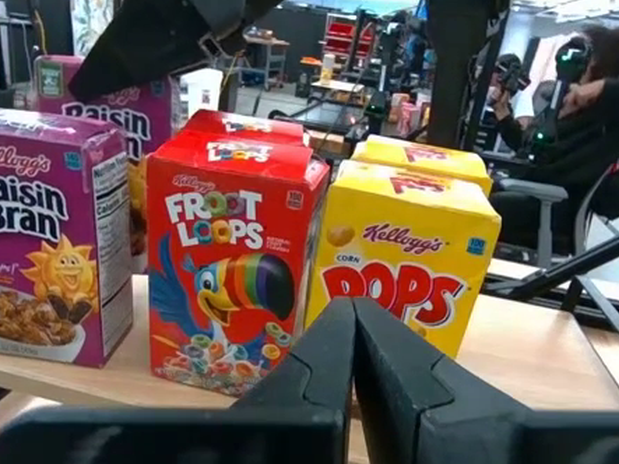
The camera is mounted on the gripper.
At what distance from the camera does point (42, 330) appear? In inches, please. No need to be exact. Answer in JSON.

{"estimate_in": 9}

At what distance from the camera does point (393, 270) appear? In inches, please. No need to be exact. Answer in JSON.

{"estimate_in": 8}

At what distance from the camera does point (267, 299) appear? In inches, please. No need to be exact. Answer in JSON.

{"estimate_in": 8}

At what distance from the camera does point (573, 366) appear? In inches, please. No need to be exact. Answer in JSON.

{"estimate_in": 12}

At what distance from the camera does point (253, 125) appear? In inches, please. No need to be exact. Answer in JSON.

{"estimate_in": 10}

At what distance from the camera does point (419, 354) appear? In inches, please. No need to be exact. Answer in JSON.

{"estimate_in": 3}

